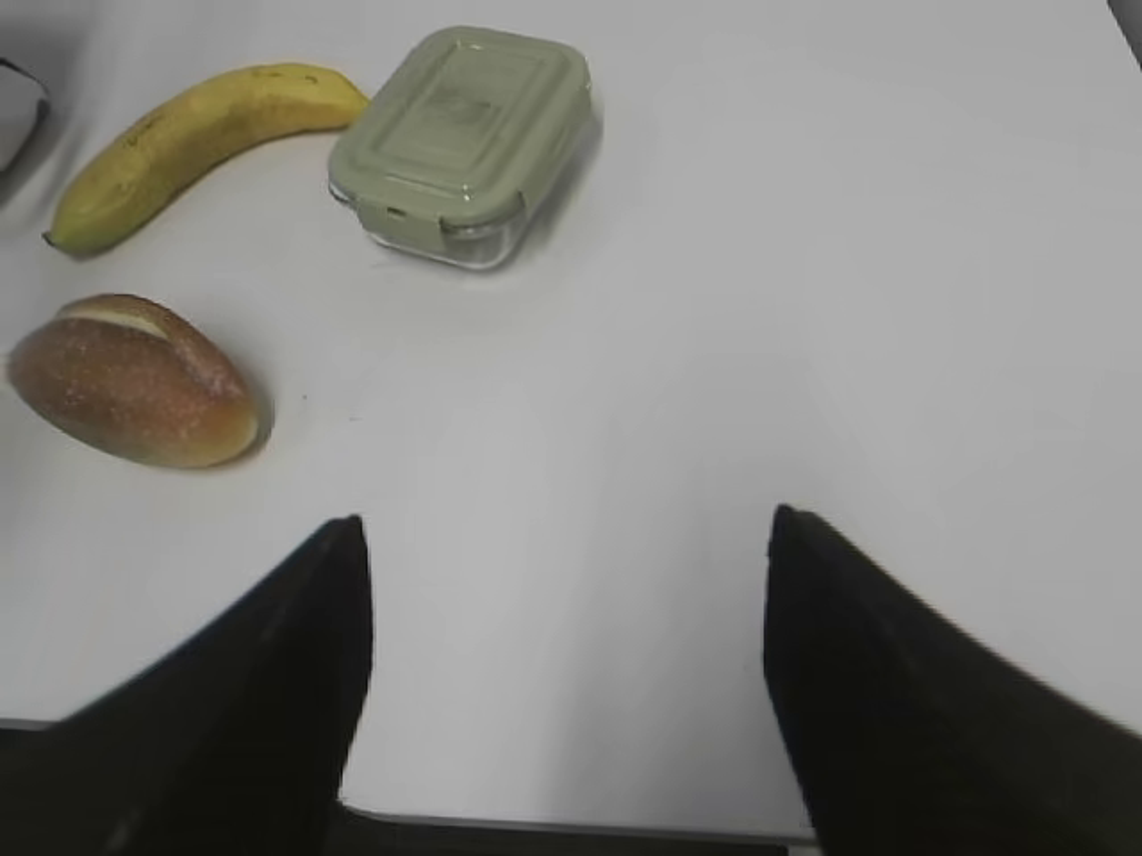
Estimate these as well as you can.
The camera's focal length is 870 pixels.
### which way would the banana have to go, left or right, to be in the middle of the frame horizontally?
Right.

### Should the bread go down or up in the frame in order to reach the banana?
Up.

### Looking at the gripper camera image, is the bread narrower than 140 millimeters? Write 1 for yes and 0 for no.
1

### Pretend the robot grabs the lunch box at <464, 132> and brings it to the banana. Does the gripper carry it left or right in the frame?
Left.

### Moving the lunch box at <464, 132> toward the bread: is that a move to the left or to the right in this view?
Left.

### Please say whether the lunch box at <464, 132> is too wide for gripper fingers that open to 56 millimeters. Write 1 for yes and 0 for no.
1

### On screen, relative to the bread, is the lunch box at <464, 132> up or down?
Up.

